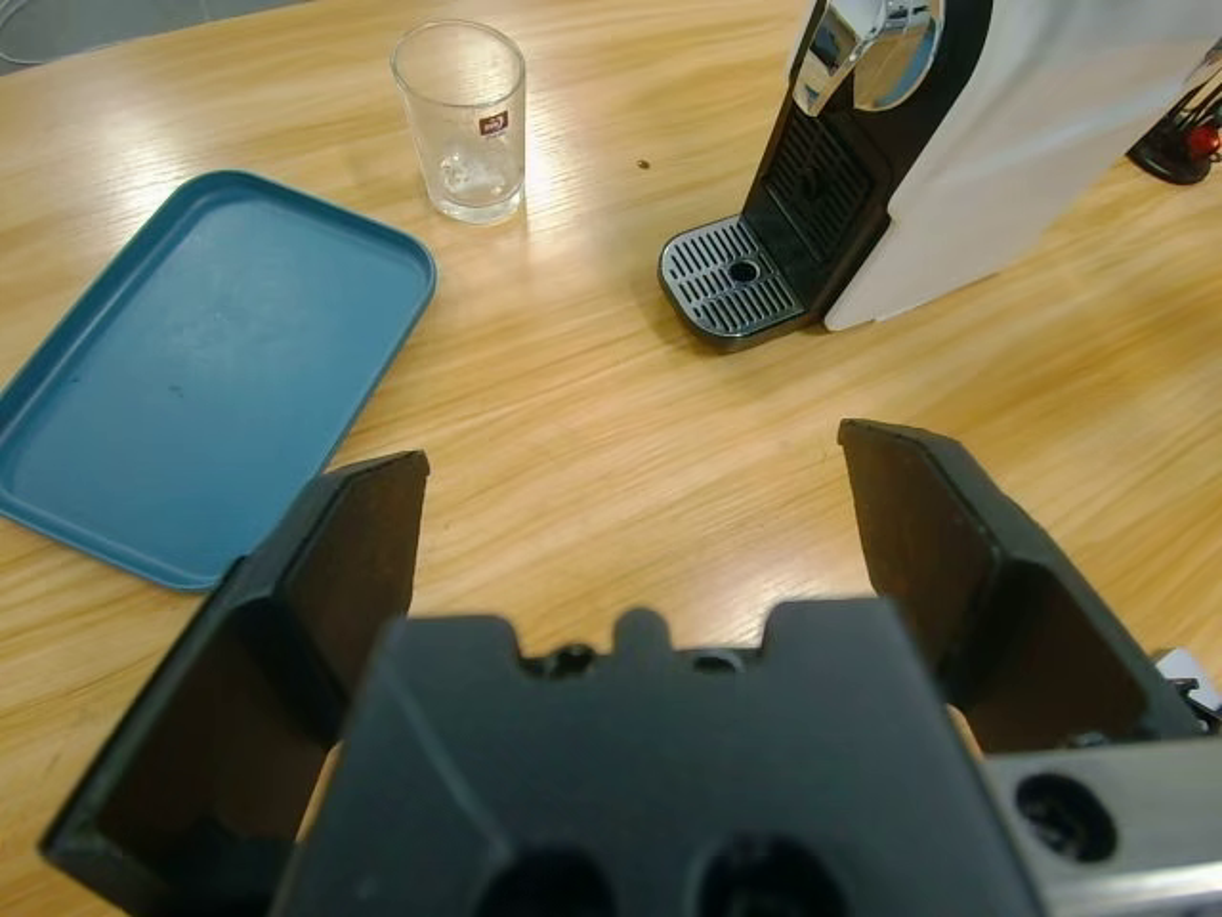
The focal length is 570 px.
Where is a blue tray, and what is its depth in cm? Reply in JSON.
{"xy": [191, 373], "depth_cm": 31.6}
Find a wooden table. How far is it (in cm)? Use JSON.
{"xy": [573, 440], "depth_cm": 33.6}
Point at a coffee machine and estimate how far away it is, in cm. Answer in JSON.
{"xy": [917, 134], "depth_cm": 24.5}
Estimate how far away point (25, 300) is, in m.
0.318
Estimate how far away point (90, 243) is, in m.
0.335
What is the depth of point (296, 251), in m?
0.350
